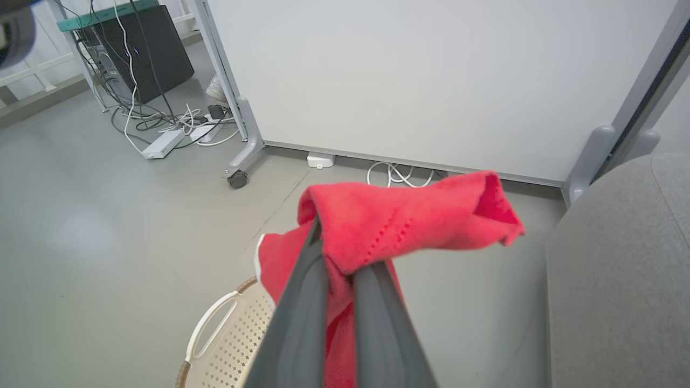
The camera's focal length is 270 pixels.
quick q: the cream basket at x=227, y=345 farther from cam than the spot at x=139, y=235?
a. Yes
b. No
=> b
Give me the depth of the spot at x=505, y=126.
a. 60 centimeters
b. 33 centimeters
=> a
Please tell me whether the spot at x=411, y=285 or the spot at x=613, y=257 is farther from the camera.
a. the spot at x=411, y=285
b. the spot at x=613, y=257
=> a
Which is farther away in this picture, the spot at x=132, y=178 or the spot at x=90, y=321?
a. the spot at x=132, y=178
b. the spot at x=90, y=321
=> a
Estimate how far from the lens the spot at x=370, y=138 is.
a. 77 centimeters
b. 41 centimeters
c. 143 centimeters
d. 266 centimeters
=> a
Please estimate how far the spot at x=411, y=285 lies from the cream basket at x=227, y=345.
a. 75 centimeters
b. 37 centimeters
c. 9 centimeters
d. 18 centimeters
=> b
What's the distance between the spot at x=613, y=257 and the spot at x=505, y=126?
a. 24 centimeters
b. 40 centimeters
=> b
